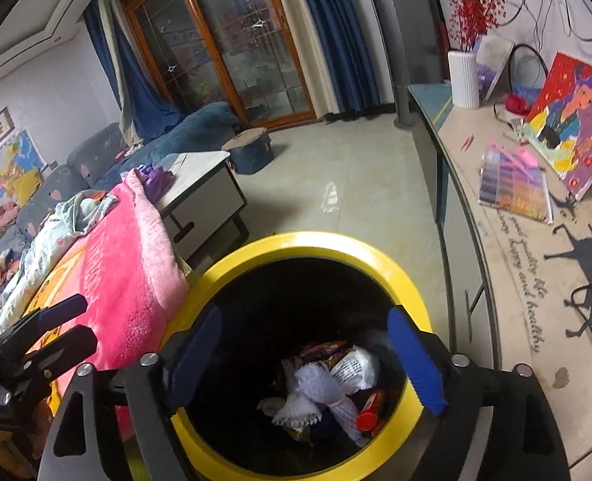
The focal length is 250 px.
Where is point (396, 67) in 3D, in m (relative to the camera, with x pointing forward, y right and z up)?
(1.204, 0.620, 1.091)

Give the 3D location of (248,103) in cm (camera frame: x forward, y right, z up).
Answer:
(228.7, -50.1, 141.0)

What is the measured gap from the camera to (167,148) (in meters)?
1.542

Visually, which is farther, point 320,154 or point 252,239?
point 320,154

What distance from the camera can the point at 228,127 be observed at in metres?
2.134

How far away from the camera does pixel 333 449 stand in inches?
10.40

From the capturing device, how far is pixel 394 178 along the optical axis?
115.2 centimetres

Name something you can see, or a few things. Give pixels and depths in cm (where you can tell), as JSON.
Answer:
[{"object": "small red bottle", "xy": [370, 414], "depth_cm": 26.1}, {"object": "painting", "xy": [576, 118]}, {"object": "bead box", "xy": [515, 188], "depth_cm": 28.5}, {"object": "long sideboard", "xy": [552, 261]}, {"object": "white vase", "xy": [464, 79], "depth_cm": 52.6}]

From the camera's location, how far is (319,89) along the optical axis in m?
1.707

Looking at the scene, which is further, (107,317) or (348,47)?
(348,47)

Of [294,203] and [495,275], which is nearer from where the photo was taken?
[495,275]

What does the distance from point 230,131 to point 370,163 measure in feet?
4.861

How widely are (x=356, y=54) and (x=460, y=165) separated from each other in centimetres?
158.0

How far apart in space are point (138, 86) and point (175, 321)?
9.352 feet

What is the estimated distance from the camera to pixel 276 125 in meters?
2.214

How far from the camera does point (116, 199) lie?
53.0 centimetres

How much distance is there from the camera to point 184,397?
0.219 ft

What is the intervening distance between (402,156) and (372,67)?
87.4 cm
